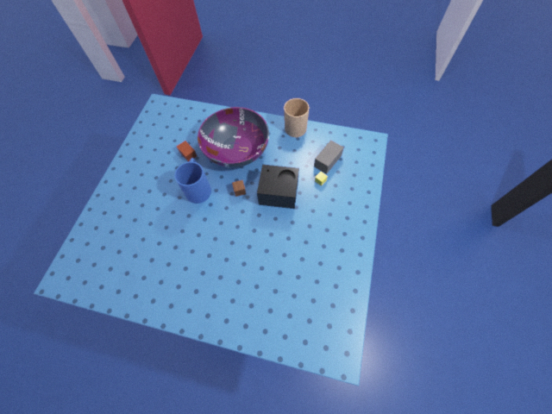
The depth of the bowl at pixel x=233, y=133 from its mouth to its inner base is 2.9 inches.
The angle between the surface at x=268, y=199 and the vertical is 0 deg.
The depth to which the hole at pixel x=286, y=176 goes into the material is 0.5 inches.
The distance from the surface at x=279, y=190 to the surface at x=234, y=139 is 11.9 inches.
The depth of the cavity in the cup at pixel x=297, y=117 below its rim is 3.8 inches.
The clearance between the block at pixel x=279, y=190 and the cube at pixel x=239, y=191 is 1.8 inches.
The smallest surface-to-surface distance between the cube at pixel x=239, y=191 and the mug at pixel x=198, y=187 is 2.8 inches.
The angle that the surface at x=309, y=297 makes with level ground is 0 deg.
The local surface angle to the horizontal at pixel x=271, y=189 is 0 deg.
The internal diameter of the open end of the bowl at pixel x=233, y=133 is 8.7 inches.
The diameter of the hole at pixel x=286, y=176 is 2.0 inches.
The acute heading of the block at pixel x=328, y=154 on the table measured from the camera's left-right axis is 52 deg.
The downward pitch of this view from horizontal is 63 deg.
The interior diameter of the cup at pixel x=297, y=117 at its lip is 3.0 inches.
